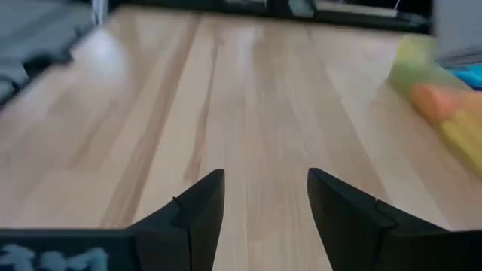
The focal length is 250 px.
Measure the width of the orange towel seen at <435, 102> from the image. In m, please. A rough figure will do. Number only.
0.04
